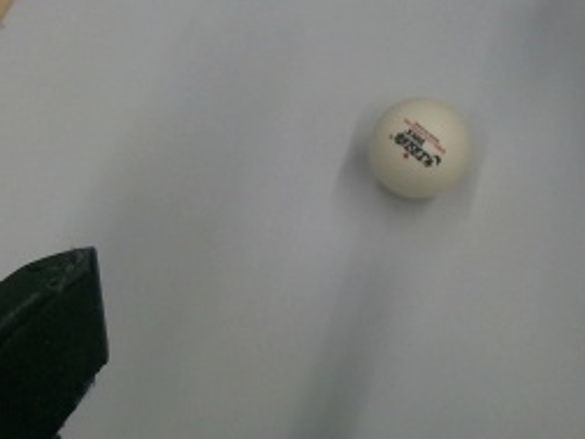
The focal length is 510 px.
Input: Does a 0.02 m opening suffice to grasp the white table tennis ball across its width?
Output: No.
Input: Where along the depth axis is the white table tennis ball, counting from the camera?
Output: 0.189 m.
